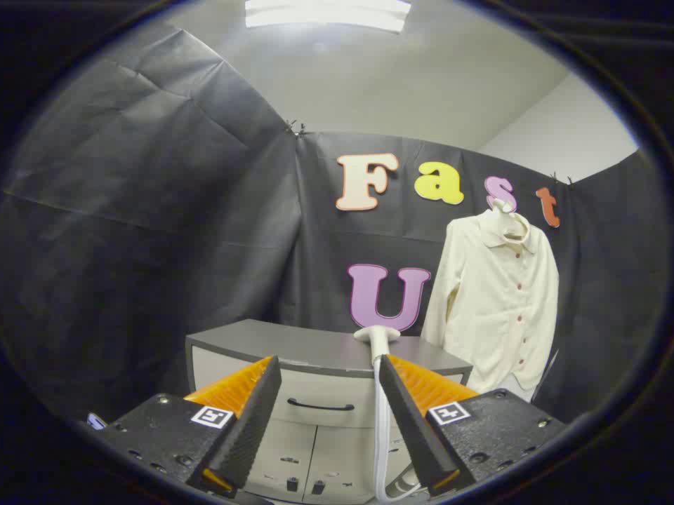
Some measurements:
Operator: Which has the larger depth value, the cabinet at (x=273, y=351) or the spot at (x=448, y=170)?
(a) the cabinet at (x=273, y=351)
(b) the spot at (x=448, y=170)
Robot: b
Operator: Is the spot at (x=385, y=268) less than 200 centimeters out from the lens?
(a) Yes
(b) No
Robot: a
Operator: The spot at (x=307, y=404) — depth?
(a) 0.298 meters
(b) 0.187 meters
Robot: a
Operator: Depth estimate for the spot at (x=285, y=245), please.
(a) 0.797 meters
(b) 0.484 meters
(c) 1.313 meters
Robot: a
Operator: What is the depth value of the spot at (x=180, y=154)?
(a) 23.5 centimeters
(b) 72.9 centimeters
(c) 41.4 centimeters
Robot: c
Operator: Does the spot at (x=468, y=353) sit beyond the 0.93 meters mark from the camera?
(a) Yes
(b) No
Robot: b
